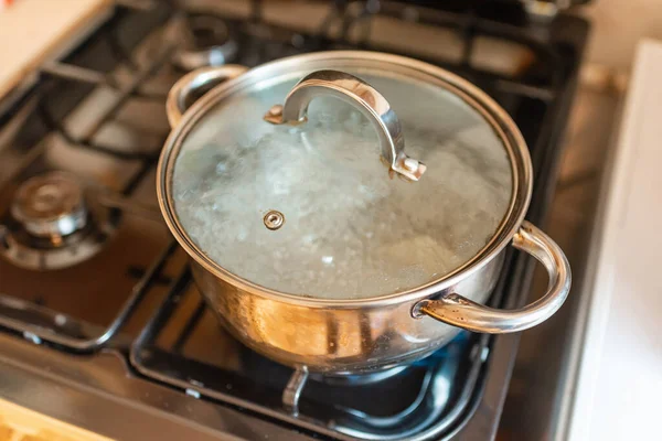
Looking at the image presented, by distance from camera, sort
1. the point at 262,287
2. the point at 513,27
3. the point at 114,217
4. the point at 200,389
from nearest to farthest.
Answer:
1. the point at 262,287
2. the point at 200,389
3. the point at 114,217
4. the point at 513,27

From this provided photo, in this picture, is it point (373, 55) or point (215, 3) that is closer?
point (373, 55)

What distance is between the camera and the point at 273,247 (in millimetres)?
494

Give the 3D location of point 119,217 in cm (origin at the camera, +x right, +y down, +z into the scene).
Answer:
(-24, 0, 73)

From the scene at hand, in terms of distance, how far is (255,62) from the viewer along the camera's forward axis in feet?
2.89

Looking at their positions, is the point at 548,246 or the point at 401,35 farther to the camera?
the point at 401,35

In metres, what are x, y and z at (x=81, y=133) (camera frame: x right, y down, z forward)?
(-0.33, -0.11, 0.82)

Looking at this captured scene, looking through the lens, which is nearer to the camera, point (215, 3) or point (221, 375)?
point (221, 375)

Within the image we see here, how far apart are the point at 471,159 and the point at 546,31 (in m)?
0.42

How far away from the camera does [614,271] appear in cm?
62

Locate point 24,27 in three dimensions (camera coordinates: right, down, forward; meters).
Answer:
(-0.43, -0.27, 0.89)

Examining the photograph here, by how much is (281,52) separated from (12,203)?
41 centimetres

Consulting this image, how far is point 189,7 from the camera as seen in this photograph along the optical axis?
0.96 meters

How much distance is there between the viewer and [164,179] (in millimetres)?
529

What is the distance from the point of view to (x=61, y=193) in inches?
27.7

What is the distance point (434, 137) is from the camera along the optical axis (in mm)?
569

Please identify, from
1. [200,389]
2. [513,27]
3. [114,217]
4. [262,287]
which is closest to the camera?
[262,287]

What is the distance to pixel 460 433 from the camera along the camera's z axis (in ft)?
1.68

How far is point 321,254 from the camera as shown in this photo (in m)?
0.49

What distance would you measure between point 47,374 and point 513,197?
0.42 metres

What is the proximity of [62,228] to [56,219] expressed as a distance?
0.01 meters

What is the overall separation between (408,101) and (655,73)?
1.30ft

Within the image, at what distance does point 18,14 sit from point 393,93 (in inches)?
24.4
